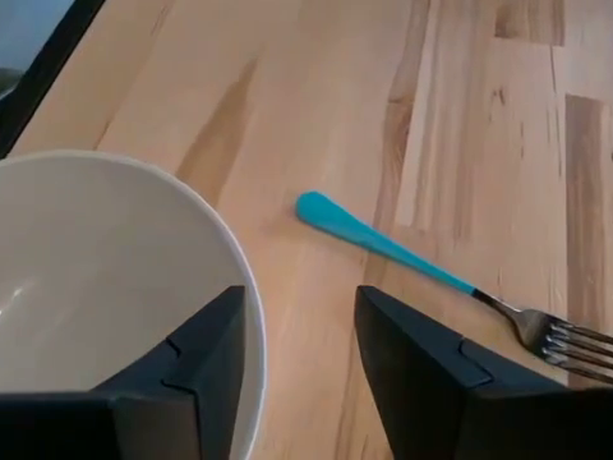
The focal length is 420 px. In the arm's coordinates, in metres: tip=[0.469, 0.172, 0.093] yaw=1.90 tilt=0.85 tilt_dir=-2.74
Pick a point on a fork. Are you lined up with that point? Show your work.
Fork: pixel (561, 343)
Where the gripper would land, going straight down: (304, 367)
Gap right in the image ≈ 0.121 m
Gap up in the image ≈ 0.010 m
Image right, in the arm's axes = (cos(yaw), sin(yaw)) = (cos(1.90), sin(1.90)) = (-0.323, 0.946)
Image up, in the arm's axes = (-sin(yaw), cos(yaw)) = (-0.946, -0.323)
Move = gap right · image right + gap up · image up = 0.121 · (-0.323, 0.946) + 0.010 · (-0.946, -0.323) = (-0.049, 0.111) m
Goal = tip + move = (0.469, 0.172) + (-0.049, 0.111) = (0.420, 0.283) m
Distance to move = √((-0.049)² + 0.111²) = 0.121 m
Lined up (within 0.02 m)? 0.121 ≥ 0.02, so no
